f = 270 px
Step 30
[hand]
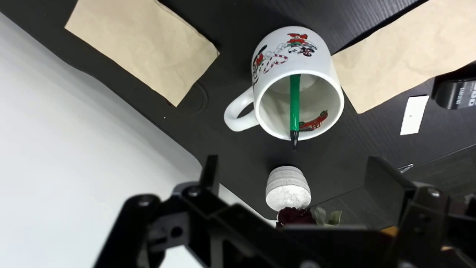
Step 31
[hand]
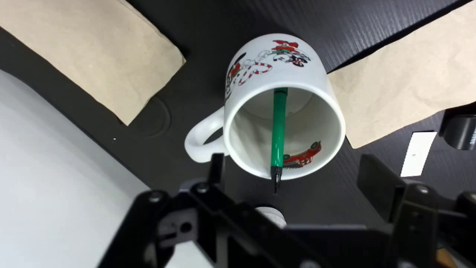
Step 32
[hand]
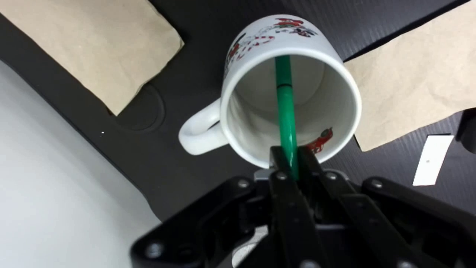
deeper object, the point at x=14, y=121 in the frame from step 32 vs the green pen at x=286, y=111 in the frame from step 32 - The point at x=14, y=121 in the frame from step 32
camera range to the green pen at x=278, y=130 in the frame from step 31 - 256 mm
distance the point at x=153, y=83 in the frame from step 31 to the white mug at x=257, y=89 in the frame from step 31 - 141 mm
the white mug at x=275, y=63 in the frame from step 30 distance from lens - 276 mm
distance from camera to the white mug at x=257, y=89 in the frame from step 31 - 183 mm
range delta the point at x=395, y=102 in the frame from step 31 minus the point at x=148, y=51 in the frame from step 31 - 41 mm
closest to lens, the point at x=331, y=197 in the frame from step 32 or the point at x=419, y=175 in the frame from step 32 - The point at x=331, y=197 in the frame from step 32
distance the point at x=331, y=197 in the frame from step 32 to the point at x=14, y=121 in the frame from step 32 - 385 mm
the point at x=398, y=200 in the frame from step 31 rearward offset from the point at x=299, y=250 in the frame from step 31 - 47 mm
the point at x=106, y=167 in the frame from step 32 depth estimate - 392 mm
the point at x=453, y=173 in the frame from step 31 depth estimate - 370 mm
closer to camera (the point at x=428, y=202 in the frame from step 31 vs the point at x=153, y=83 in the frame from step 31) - The point at x=428, y=202 in the frame from step 31
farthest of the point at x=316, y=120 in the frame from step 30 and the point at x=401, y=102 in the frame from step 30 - The point at x=401, y=102 in the frame from step 30
